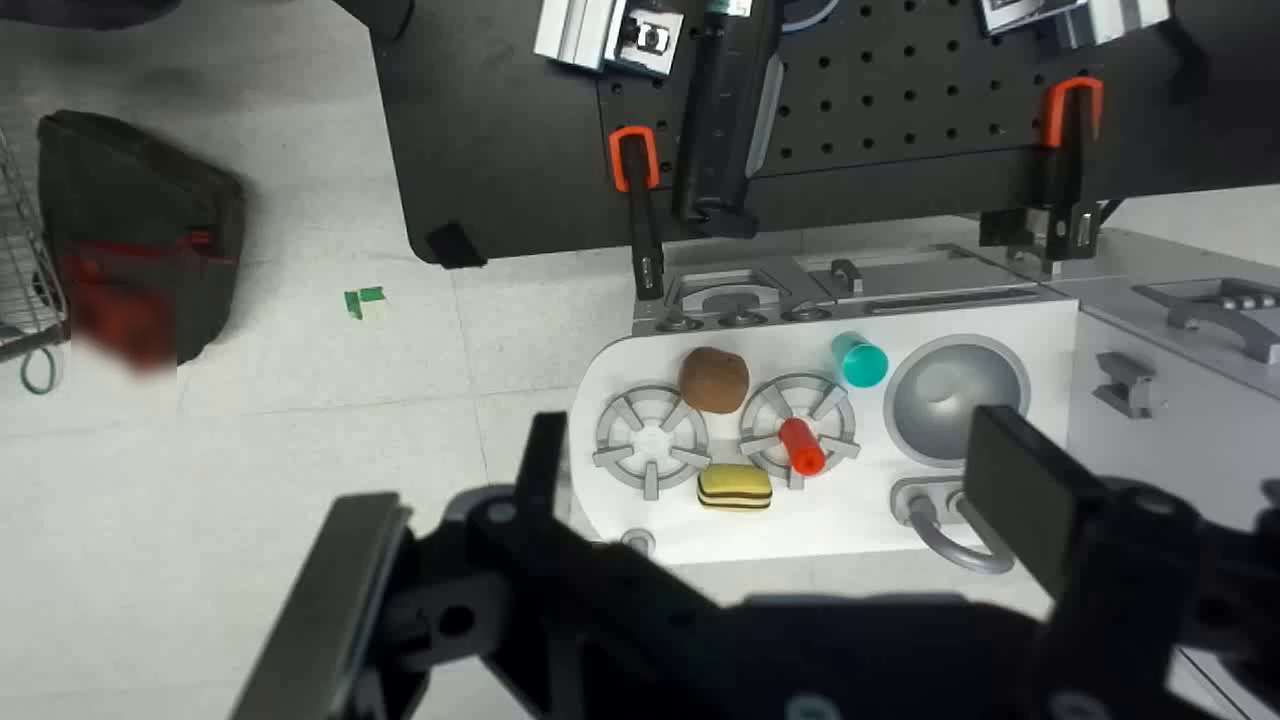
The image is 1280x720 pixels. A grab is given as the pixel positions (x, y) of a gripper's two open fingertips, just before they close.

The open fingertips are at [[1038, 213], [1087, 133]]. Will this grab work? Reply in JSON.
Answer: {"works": false, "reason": "too_narrow"}

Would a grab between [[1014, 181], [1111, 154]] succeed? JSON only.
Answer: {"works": true}

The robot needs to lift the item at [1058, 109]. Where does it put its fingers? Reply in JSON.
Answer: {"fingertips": [[1019, 173], [1106, 174]]}

